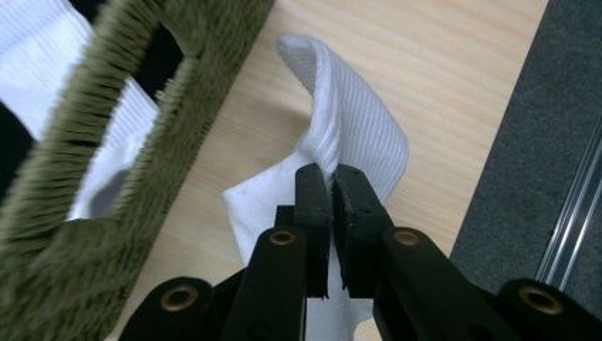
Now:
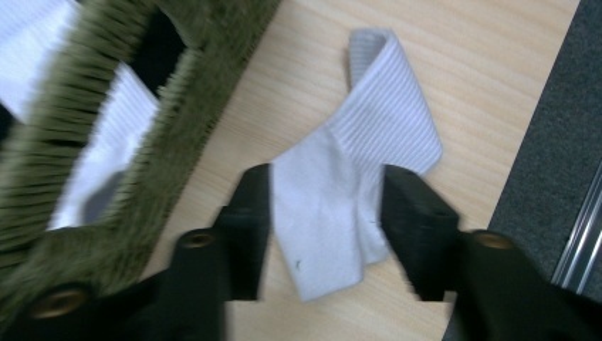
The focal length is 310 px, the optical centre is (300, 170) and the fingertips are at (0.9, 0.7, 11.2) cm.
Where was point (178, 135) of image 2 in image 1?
[176, 136]
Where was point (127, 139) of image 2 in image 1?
[127, 141]
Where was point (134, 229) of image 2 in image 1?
[136, 223]
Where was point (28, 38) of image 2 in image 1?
[33, 47]
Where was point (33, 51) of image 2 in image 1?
[38, 59]
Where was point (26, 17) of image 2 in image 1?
[30, 27]
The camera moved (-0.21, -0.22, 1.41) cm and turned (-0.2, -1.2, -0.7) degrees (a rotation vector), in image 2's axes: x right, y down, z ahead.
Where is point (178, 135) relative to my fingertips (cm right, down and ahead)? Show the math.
In image 1: (176, 136)
Lens distortion: small
With the camera's turn undone = (176, 136) rotated by (0.2, 1.2, 0.7) degrees = (184, 134)
Shift in x = 184 - 178 = 6 px, too small to triangulate
Depth by eye ≈ 14.3 cm
Right of the camera = (x - centre x) * depth / focal length = (178 - 300) * 14.3 / 310 = -5.6 cm
Down from the camera = (y - centre y) * depth / focal length = (135 - 170) * 14.3 / 310 = -1.6 cm
Offset = (right, down, depth) - fingertips = (-5.6, -1.6, 14.3) - (0.9, 0.7, 11.2) = (-6.5, -2.3, 3.1) cm
Between the fingers? no
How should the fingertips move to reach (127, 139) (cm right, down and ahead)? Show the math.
In image 1: (127, 141)
Lens distortion: small
With the camera's turn undone = (127, 141) rotated by (0.2, 1.2, 0.7) degrees = (136, 138)
Shift in x = 136 - 127 = 9 px, too small to triangulate
Depth by eye ≈ 17.7 cm
Right of the camera = (x - centre x) * depth / focal length = (127 - 300) * 17.7 / 310 = -9.9 cm
Down from the camera = (y - centre y) * depth / focal length = (139 - 170) * 17.7 / 310 = -1.8 cm
Offset = (right, down, depth) - fingertips = (-9.9, -1.8, 17.7) - (0.9, 0.7, 11.2) = (-10.8, -2.5, 6.5) cm
Between the fingers? no
